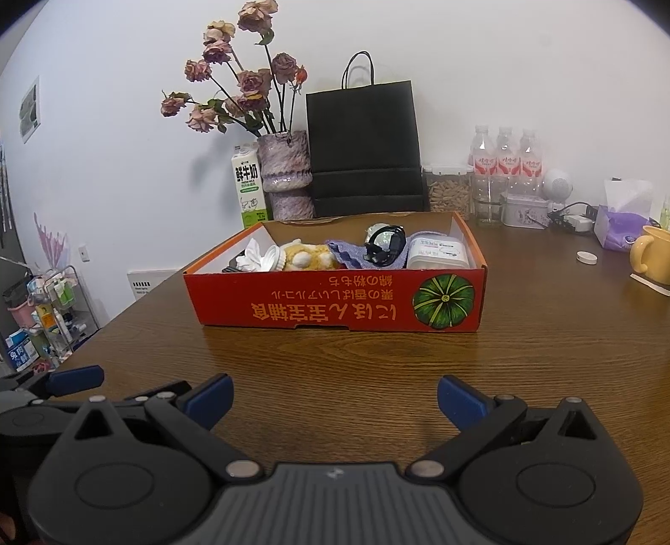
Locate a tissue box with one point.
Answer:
[624,224]

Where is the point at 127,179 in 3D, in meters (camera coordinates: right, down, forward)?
(-0.830, -0.395, 1.024)

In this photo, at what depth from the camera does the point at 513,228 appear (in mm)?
601

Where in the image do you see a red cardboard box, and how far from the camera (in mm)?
(336, 298), 306 mm

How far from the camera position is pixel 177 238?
41.86 inches

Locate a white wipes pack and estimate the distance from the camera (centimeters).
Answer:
(438, 252), 30.2 centimeters

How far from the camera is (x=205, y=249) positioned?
1.05m

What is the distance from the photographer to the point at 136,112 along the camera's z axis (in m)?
0.90

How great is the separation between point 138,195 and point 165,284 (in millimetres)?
750

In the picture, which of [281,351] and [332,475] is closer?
[332,475]

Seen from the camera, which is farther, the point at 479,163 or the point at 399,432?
the point at 479,163

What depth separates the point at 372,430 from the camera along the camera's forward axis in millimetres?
203

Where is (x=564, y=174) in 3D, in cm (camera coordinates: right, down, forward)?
(56.3, -25.8, 59.8)

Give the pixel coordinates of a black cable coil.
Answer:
[385, 246]

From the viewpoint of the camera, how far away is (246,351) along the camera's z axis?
0.31m

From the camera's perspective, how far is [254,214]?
0.83 m

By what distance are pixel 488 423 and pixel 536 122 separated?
0.83m

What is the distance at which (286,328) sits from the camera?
34.1 centimetres

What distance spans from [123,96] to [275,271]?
3.905ft

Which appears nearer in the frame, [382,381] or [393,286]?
[382,381]

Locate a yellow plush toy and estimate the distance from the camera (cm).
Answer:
(309, 256), 39.7 cm

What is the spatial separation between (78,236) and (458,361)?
5.910 ft

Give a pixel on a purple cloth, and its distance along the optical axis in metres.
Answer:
[349,250], 0.351 metres
